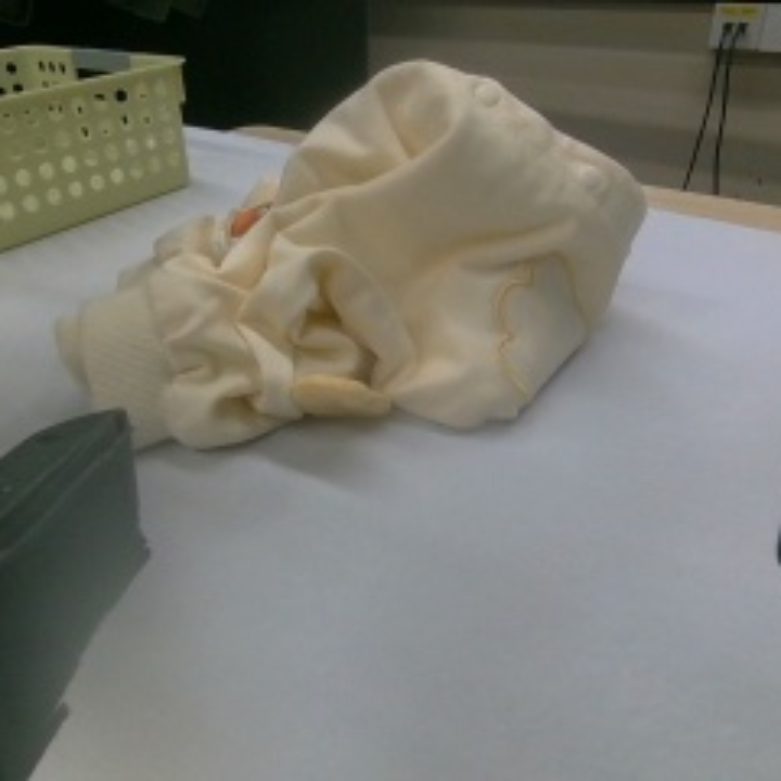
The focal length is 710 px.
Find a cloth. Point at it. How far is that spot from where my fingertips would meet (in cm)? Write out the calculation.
Where the fingertips would meet: at (448, 431), depth ≈ 11.2 cm
Cloth: at (401, 284), depth ≈ 26.3 cm
Forward = object depth - fingertip depth = 26.3 - 11.2 = 15.1 cm
Right of the fingertips ≈ -0.5 cm
Down from the fingertips ≈ -4.5 cm
Total distance = √(forward² + right² + down²) = √(15.1² + (-0.5)² + (-4.5)²) = 15.8 cm
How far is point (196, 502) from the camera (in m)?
0.229
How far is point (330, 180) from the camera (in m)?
0.271
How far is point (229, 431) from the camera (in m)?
0.243
